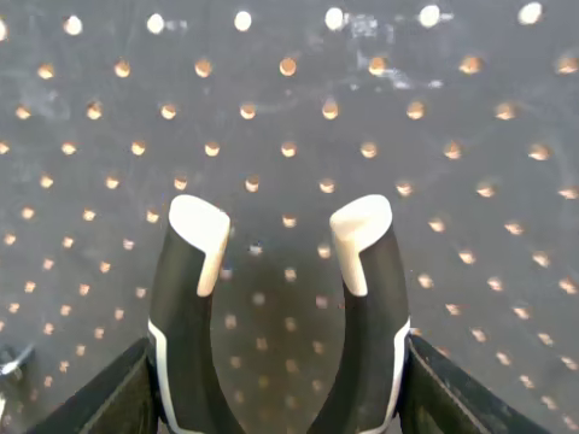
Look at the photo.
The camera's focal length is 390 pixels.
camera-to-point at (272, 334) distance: 17.8 centimetres
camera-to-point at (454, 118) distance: 12.6 centimetres
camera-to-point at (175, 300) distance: 7.7 centimetres
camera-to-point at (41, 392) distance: 20.9 centimetres
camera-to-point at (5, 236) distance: 16.2 centimetres
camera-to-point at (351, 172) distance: 13.7 centimetres
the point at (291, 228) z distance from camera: 14.9 centimetres
